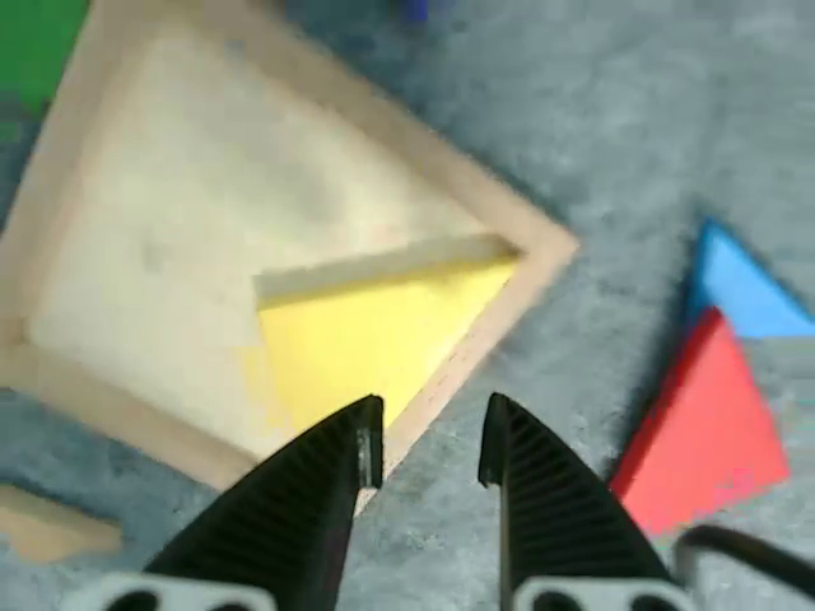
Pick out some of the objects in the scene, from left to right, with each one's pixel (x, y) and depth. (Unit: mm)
- green block: [37, 37], 128 mm
- wooden block: [38, 530], 183 mm
- wooden block: [195, 163], 144 mm
- yellow triangle block: [327, 350], 154 mm
- red triangle block: [709, 442], 166 mm
- blue triangle block: [726, 278], 148 mm

